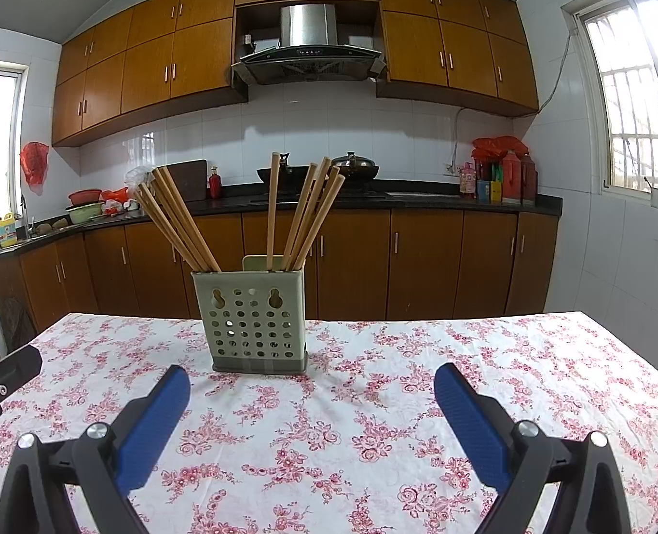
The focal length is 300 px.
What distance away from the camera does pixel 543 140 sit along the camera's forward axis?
1.488 meters

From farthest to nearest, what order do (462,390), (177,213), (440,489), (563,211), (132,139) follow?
(132,139)
(563,211)
(177,213)
(440,489)
(462,390)

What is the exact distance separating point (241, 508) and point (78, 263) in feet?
6.296

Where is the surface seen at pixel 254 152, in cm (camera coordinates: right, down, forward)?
(-49.1, -78.6, 186.3)

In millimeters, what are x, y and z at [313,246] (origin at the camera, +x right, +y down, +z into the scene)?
(-78, -105, 1485)

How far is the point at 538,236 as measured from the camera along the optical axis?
4.849 feet

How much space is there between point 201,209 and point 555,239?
82.88 inches

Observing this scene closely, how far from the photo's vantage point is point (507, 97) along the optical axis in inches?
56.41

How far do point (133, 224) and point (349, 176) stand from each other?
1.253m

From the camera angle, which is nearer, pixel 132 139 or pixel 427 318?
pixel 427 318

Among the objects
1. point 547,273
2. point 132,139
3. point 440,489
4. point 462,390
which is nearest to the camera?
point 462,390

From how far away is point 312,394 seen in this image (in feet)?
1.054

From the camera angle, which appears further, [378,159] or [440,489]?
[378,159]

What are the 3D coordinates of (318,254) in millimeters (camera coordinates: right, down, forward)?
(-52, -65, 1497)

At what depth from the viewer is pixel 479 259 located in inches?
59.63

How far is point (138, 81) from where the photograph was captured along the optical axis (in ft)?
4.404

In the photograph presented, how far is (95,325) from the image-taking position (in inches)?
17.72

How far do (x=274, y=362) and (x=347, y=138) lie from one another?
1.804m

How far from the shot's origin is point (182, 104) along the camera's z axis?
156.3cm

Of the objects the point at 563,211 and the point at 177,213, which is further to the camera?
the point at 563,211

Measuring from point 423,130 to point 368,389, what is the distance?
1.965m

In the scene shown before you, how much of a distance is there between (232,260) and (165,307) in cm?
53.9

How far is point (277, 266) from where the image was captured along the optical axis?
0.367 m
